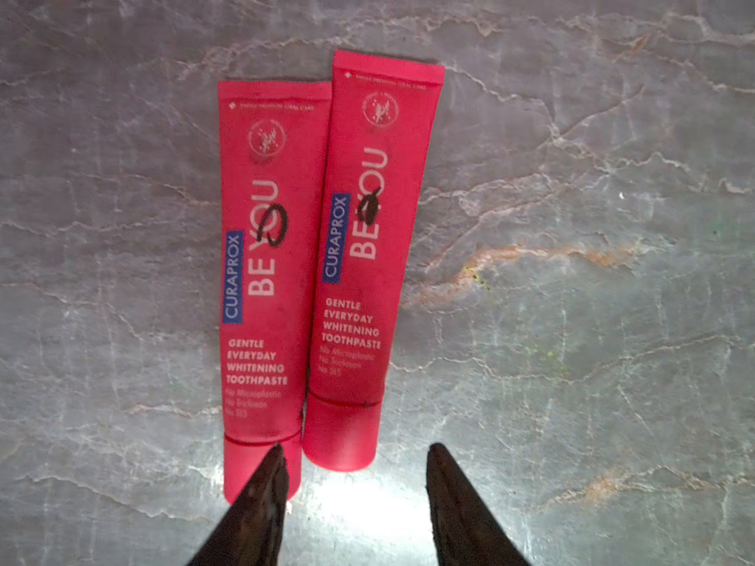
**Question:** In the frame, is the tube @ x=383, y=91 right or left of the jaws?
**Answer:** right

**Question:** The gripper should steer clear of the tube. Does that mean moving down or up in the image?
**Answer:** down

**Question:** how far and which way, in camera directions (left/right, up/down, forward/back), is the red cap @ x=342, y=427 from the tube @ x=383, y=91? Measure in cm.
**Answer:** left: 1.6, then down: 12.0, then back: 1.6

